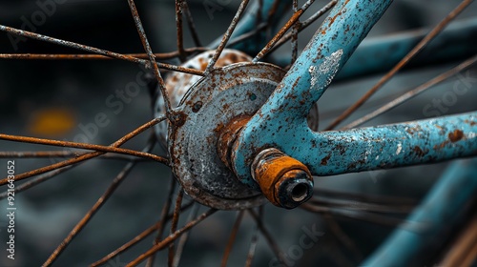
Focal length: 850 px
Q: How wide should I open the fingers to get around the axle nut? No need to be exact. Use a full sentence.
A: Edge to edge, the axle nut spans 2 cm.
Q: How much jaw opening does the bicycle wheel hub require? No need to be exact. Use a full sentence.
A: A gripper closing on the bicycle wheel hub needs an opening of about 7 cm.
